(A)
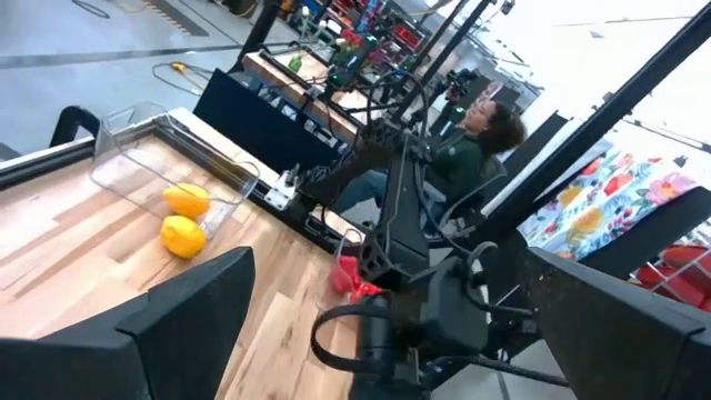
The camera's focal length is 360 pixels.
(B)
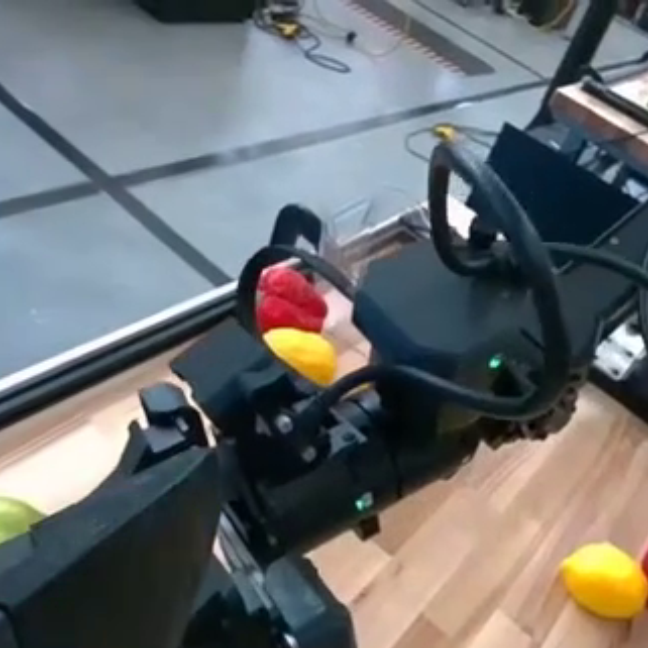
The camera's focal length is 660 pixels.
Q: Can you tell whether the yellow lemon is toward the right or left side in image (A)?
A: left
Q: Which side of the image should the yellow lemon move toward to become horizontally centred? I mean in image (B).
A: left
